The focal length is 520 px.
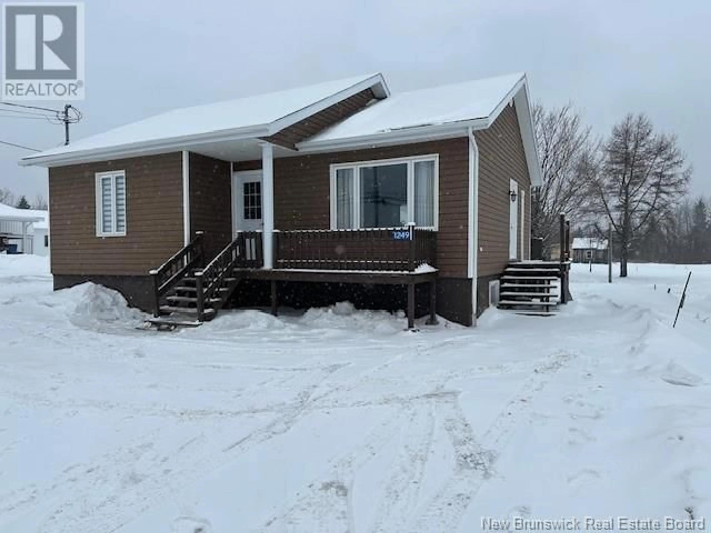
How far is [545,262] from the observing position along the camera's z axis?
12.7 meters

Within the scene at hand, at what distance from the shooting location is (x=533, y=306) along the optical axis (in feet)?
37.5

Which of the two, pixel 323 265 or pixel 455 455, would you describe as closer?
pixel 455 455

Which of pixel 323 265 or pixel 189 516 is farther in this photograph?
pixel 323 265

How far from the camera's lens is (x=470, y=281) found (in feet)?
32.4

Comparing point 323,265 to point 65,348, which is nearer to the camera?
point 65,348

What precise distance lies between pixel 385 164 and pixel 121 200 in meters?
6.40

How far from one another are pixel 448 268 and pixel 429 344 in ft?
8.50

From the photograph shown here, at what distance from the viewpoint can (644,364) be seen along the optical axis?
5.94 metres

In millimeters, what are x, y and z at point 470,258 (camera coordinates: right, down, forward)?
(2148, -154, 9828)

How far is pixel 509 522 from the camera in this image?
2.75m

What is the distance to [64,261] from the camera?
13281 millimetres

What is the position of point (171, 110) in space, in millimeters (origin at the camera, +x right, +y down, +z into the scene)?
(-5833, -4958, 16656)

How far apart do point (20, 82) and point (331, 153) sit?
517 inches

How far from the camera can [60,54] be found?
16.1 m

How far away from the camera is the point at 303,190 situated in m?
11.5

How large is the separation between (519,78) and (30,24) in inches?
546

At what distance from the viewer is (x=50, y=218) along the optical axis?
13234mm

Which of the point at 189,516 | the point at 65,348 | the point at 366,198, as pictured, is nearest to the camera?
the point at 189,516

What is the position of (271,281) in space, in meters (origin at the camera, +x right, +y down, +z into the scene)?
(-1.70, 0.29, 10.60)

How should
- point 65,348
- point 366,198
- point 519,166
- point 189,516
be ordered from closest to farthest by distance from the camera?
point 189,516 < point 65,348 < point 366,198 < point 519,166

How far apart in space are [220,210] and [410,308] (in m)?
5.47

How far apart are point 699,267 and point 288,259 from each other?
35022 mm
